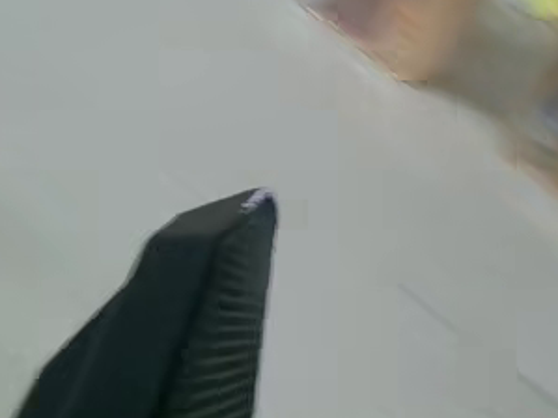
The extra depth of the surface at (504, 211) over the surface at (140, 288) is 28.0 cm.
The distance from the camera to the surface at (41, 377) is 7.1 cm.
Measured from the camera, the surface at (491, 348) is 29.5 cm away.
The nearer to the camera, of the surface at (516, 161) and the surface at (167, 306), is the surface at (167, 306).
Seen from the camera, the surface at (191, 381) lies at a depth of 6.9 cm.
